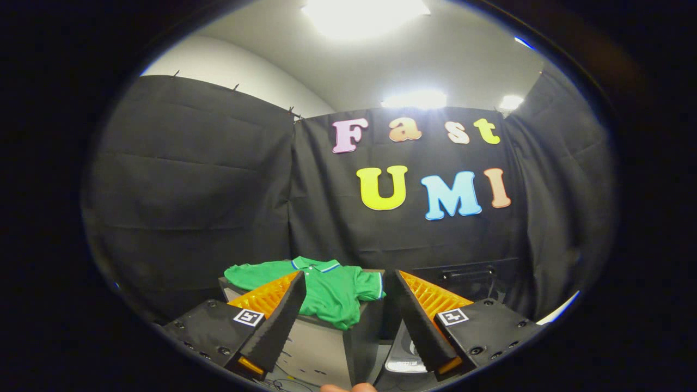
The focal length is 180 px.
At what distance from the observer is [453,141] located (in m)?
1.016

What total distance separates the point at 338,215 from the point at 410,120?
0.947 meters

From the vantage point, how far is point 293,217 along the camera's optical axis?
1.128m

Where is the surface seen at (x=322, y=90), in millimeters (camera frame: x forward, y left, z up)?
(2025, 434, 1844)

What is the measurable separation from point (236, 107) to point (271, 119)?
32.5 cm

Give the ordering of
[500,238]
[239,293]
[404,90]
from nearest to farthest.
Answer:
1. [239,293]
2. [500,238]
3. [404,90]

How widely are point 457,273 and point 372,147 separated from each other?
103.5cm

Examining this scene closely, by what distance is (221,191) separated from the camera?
0.759 m

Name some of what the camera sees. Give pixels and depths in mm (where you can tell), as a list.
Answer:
- green polo shirt (332, 291): 300 mm
- bar handle (464, 275): 404 mm
- boxy stand (321, 348)

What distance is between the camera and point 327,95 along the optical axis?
2135mm

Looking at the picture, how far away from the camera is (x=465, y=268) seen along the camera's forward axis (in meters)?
0.413

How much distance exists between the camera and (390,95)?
2.165m

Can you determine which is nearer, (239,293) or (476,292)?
(239,293)

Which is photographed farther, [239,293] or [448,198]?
[448,198]

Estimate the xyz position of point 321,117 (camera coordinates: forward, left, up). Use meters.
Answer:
(1.287, 0.259, 0.805)

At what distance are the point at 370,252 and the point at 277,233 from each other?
59.5 centimetres

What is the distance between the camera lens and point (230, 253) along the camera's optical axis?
2.470 feet

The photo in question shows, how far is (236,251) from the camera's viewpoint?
0.782m
